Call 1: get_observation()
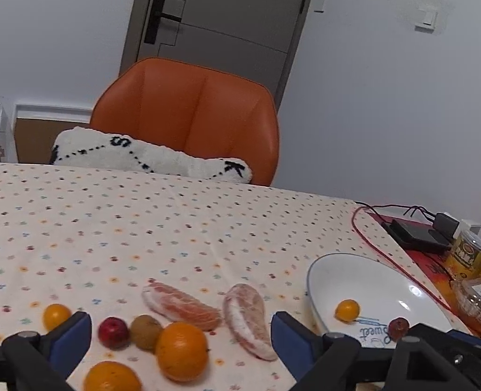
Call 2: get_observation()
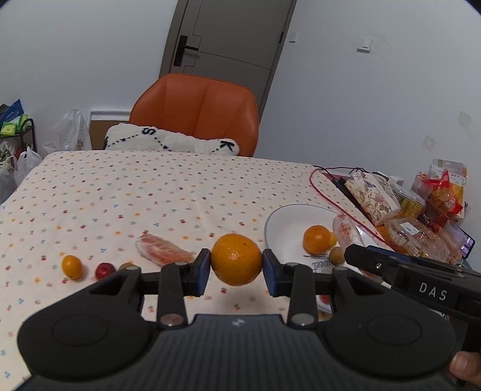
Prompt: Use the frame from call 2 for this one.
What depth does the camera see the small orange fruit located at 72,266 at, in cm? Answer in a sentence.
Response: The camera sees the small orange fruit located at 72,266 at a depth of 17.6 centimeters.

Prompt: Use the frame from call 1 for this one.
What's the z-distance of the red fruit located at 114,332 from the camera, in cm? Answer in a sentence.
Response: The red fruit located at 114,332 is at a depth of 23.3 centimeters.

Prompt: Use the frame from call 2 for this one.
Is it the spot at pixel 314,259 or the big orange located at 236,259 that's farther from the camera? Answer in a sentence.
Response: Of the pair the spot at pixel 314,259 and the big orange located at 236,259, the one farther out is the spot at pixel 314,259.

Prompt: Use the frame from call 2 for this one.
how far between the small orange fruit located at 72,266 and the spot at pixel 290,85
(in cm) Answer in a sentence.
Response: Going straight from the small orange fruit located at 72,266 to the spot at pixel 290,85 covers 165.0 centimeters.

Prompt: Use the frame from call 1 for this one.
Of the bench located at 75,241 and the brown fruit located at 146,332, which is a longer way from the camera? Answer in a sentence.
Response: Between the bench located at 75,241 and the brown fruit located at 146,332, the greater distance from the camera belongs to the bench.

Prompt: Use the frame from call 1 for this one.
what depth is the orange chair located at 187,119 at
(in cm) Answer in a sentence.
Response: The scene depth at the orange chair located at 187,119 is 89.3 centimeters.

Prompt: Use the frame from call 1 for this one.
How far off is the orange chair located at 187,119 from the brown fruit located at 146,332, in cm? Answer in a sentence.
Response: The actual distance between the brown fruit located at 146,332 and the orange chair located at 187,119 is close to 72.3 centimeters.

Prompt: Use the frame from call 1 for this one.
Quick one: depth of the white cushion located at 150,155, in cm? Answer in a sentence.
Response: The photo places the white cushion located at 150,155 at a depth of 78.6 centimeters.

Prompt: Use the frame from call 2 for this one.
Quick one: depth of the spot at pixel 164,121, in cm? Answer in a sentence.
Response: Looking through the camera, the spot at pixel 164,121 is about 77.0 centimeters away.

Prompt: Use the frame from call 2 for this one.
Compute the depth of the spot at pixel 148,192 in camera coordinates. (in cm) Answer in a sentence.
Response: The distance between the lens and the spot at pixel 148,192 is 34.3 centimeters.

